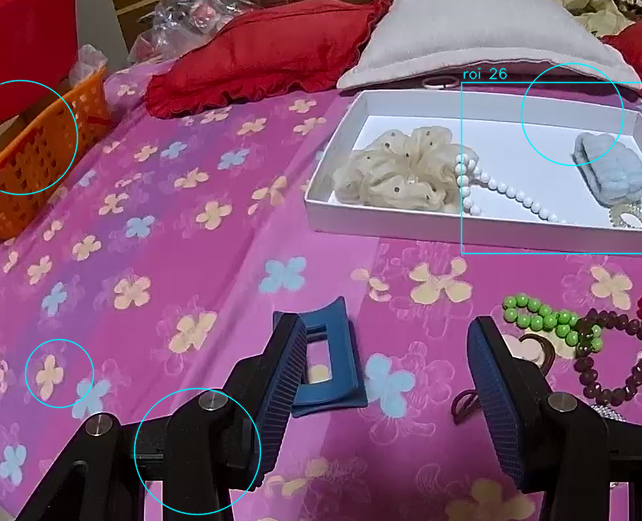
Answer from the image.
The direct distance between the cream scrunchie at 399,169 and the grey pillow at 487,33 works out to 29 cm.
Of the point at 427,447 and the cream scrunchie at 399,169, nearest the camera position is the point at 427,447.
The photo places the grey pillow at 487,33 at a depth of 43 cm.
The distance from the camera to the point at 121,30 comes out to 121 cm.
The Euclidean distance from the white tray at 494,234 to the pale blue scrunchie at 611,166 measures 14 cm.
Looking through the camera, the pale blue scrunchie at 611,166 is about 27 cm away.
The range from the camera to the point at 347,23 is 52 cm.
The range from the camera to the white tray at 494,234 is 27 cm.
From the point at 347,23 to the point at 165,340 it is 50 cm.
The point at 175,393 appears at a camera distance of 25 cm.
